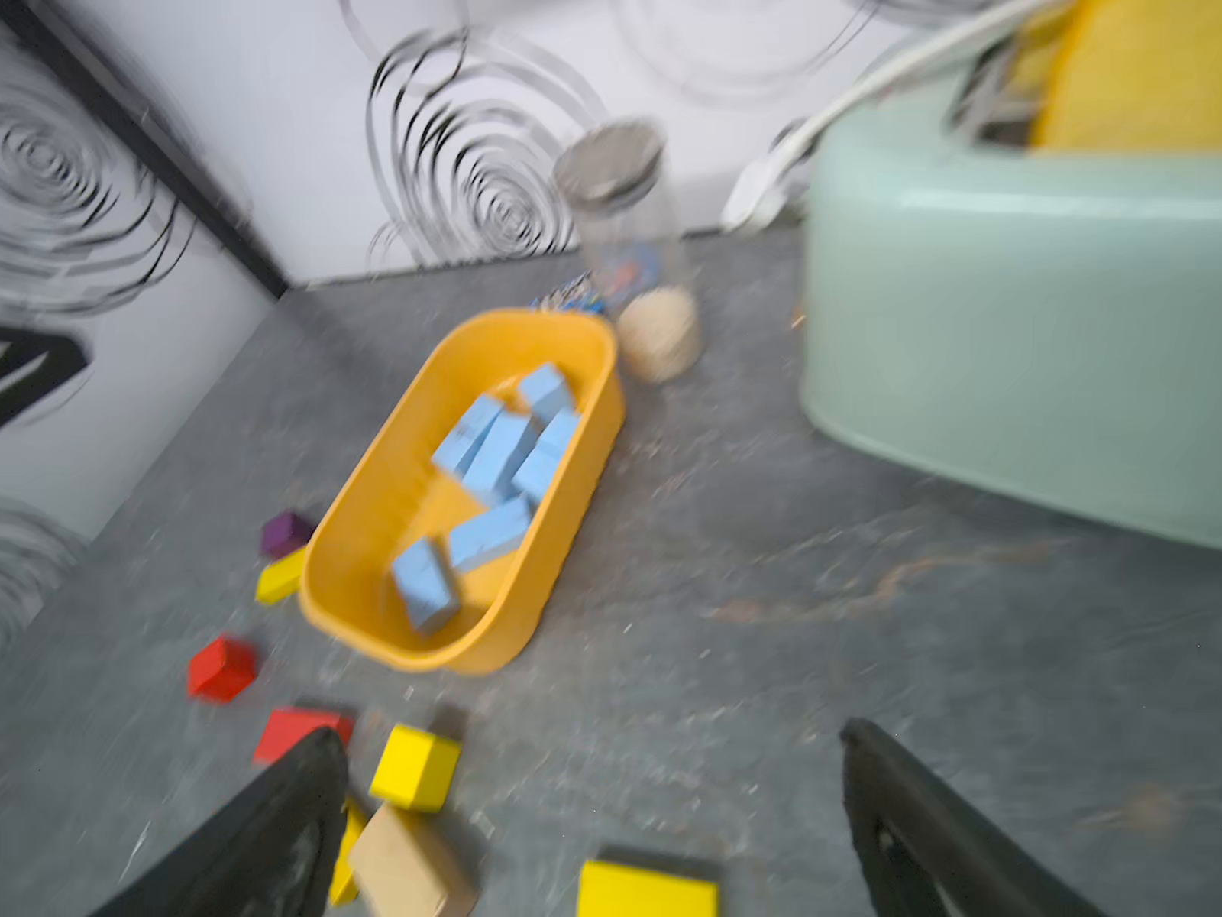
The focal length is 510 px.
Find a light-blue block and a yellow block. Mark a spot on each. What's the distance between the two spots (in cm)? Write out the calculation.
Light-blue block: pixel (509, 444), depth: about 37.3 cm
Yellow block: pixel (605, 876), depth: about 23.1 cm
Gap in the image plane: about 19.6 cm
Depth gap = 37.3 - 23.1 = 14.2 cm
Distance = sqrt(gap in the image plane^2 + depth gap^2) = sqrt(19.6^2 + 14.2^2) = 24.2 cm
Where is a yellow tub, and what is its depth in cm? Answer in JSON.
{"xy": [402, 501], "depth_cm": 39.9}
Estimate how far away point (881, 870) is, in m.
0.08
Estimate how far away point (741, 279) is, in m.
0.43
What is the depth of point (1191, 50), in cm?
14.9
